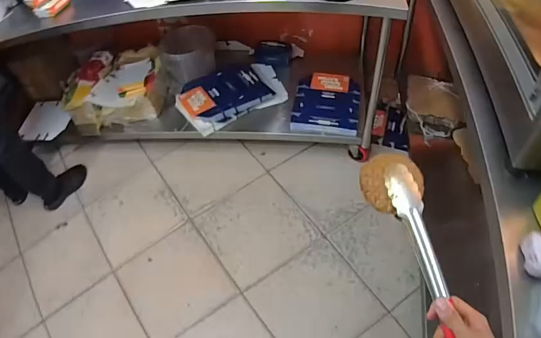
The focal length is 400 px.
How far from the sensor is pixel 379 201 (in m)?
0.486

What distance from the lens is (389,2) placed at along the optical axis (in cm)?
113.3

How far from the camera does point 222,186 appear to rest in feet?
5.872

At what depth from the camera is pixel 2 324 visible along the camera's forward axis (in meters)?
1.509

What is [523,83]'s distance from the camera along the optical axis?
0.658 meters

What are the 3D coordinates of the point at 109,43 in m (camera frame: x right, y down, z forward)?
(-0.867, -0.721, 1.991)

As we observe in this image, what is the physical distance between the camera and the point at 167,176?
6.207 ft

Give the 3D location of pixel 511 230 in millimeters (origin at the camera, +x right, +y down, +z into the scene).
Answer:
(460, 98, 654)

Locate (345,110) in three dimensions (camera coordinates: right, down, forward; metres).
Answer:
(0.322, -0.262, 1.711)

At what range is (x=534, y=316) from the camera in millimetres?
534

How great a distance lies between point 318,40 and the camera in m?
2.006

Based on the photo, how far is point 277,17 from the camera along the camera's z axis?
6.855 feet
